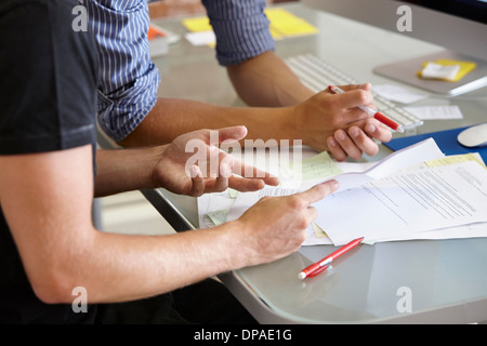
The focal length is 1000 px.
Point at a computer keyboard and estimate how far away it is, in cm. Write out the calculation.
Position in the image: (336, 77)
Edges: (286, 58), (421, 124)
Size in pixels = √((421 − 286)² + (124 − 58)²) = 150 px
Real size ≈ 24.0 cm
Distance = focal length × real size ÷ size in pixels = 1000 × 24.0 ÷ 150 = 160.0 cm
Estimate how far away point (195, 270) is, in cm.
111.0
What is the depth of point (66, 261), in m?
1.06
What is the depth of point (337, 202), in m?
1.23
